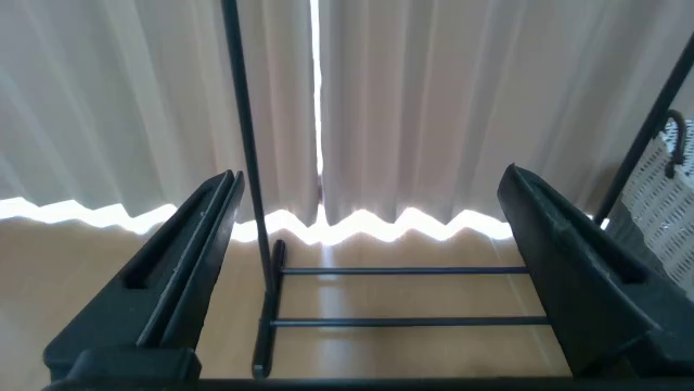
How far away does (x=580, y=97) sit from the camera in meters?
0.864

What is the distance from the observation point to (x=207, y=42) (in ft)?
2.676

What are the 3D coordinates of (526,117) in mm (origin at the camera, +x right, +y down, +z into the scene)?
(467, -198, 899)

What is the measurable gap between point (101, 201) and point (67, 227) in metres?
0.114

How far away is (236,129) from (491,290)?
0.782 meters

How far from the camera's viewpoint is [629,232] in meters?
0.692

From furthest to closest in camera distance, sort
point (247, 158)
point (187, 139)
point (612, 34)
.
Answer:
point (187, 139), point (612, 34), point (247, 158)

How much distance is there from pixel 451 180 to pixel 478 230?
0.200 metres

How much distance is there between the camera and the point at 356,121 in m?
0.917

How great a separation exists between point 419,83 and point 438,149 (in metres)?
0.193

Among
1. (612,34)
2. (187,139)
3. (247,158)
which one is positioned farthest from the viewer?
(187,139)

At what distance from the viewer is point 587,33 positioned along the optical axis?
778 mm

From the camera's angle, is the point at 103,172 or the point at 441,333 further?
the point at 103,172

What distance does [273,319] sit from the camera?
2.651 ft

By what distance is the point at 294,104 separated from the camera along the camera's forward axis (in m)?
0.894

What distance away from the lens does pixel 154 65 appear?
2.810ft

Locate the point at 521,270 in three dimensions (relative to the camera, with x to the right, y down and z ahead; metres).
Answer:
(0.475, 0.205, 0.942)

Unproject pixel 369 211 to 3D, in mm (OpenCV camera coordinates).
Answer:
(75, 50, 1076)

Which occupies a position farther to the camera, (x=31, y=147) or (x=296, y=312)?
(x=31, y=147)

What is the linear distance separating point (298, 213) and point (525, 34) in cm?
74.7

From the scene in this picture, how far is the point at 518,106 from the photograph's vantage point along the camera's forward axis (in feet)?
2.902

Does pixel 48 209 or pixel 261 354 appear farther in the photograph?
pixel 48 209

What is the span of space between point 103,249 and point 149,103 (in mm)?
424
